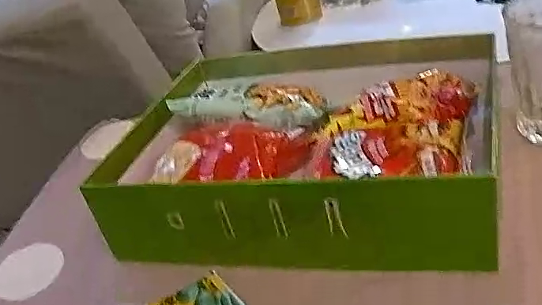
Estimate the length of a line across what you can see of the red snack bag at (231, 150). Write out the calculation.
Real size ~ 11.0 cm
Edges: (165, 154), (309, 147)
Size in pixels = sqrt((309 - 165)**2 + (154 - 147)**2) = 144 px
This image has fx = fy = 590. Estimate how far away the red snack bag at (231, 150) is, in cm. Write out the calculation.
Distance from the camera = focal length * real size / size in pixels = 590 * 11.0 / 144 = 45.1 cm
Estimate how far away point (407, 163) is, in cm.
34.6
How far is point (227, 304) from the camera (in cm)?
35.4
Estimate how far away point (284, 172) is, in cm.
42.2
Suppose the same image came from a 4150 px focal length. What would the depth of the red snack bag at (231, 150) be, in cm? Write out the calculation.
Distance from the camera = focal length * real size / size in pixels = 4150 * 11.0 / 144 = 317.0 cm
